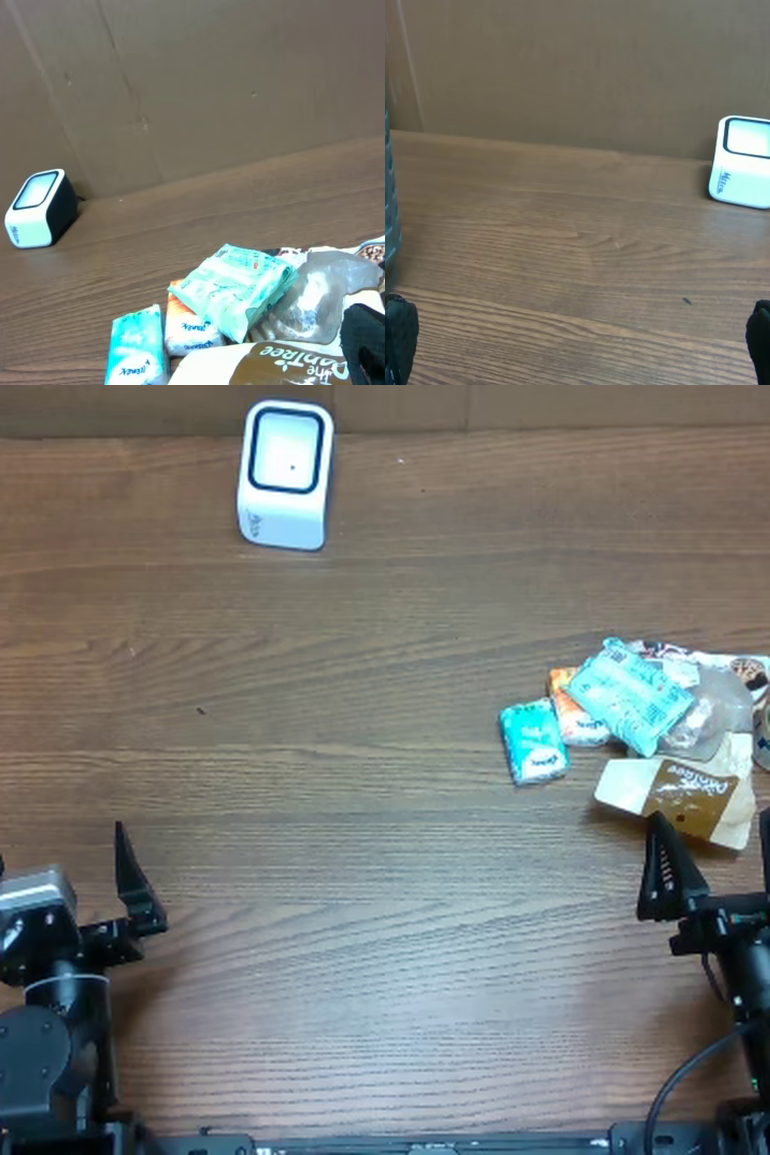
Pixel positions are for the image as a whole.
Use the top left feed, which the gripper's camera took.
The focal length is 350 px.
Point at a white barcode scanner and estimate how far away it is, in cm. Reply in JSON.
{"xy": [41, 209], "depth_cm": 55.5}
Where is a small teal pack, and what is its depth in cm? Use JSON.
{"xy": [133, 344], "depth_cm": 30.0}
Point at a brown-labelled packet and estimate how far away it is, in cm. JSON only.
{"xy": [286, 364], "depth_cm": 19.6}
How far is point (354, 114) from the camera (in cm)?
55.7
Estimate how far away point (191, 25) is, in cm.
52.8
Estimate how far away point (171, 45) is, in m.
0.547
